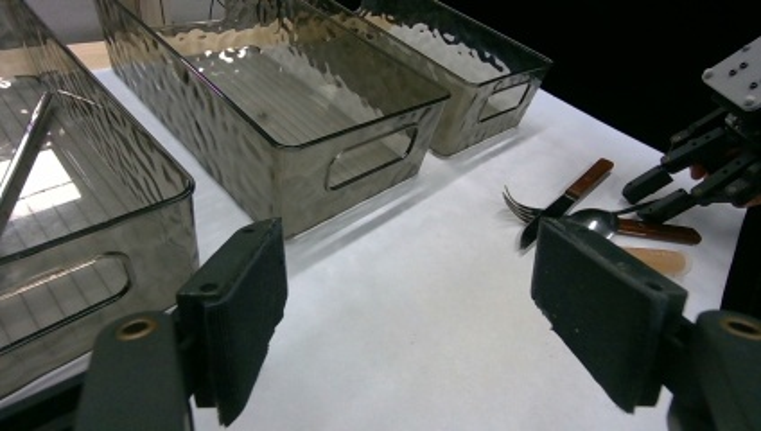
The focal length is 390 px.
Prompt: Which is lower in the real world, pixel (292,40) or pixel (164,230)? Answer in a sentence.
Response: The one that's lower is pixel (292,40).

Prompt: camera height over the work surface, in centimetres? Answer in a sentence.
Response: The lens's height over the work surface is 19.9 cm.

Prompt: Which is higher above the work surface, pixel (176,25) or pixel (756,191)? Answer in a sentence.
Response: Of pixel (176,25) and pixel (756,191), pixel (756,191) is higher.

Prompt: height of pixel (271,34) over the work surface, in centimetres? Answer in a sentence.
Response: Pixel (271,34) is 2.3 cm above the work surface.

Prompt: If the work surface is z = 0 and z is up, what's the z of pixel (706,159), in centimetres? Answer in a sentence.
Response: Measured up from the work surface, pixel (706,159) is at 6.4 cm.

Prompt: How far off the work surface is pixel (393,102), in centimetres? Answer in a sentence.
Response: Pixel (393,102) is 4.3 cm above the work surface.

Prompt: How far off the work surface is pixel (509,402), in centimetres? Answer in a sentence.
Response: Relative to the work surface, the height of pixel (509,402) is 0.0 cm.

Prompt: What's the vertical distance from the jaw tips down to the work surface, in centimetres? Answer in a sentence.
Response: The tool tip's height over the work surface is 11.8 cm.

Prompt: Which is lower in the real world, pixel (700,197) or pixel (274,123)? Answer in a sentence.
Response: The one that's lower is pixel (274,123).

